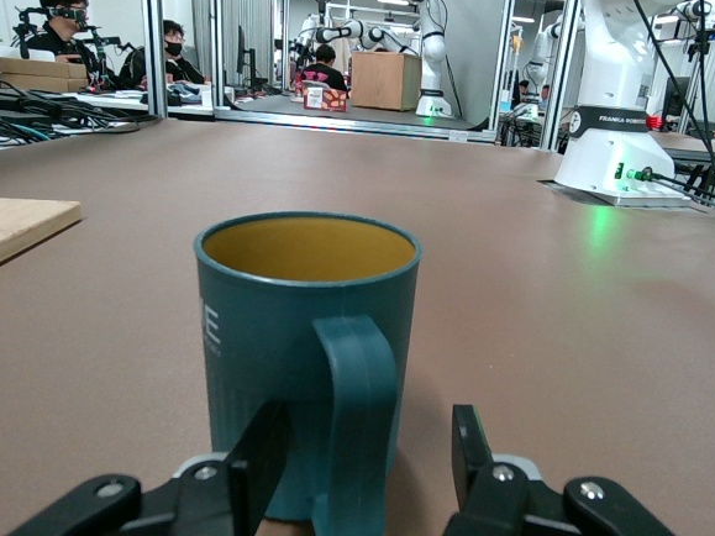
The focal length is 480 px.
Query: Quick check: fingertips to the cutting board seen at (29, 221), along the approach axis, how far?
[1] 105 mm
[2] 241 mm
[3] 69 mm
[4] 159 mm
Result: [2]
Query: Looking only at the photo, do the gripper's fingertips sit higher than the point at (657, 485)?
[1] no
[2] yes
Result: [2]
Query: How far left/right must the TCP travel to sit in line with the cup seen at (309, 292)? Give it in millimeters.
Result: 15 mm to the left
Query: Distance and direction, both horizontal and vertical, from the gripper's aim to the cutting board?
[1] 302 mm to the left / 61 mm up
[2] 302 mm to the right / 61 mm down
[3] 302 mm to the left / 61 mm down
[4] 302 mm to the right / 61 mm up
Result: [1]
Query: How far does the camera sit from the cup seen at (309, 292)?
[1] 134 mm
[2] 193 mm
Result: [1]
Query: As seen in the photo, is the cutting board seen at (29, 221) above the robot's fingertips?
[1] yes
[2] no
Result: [1]
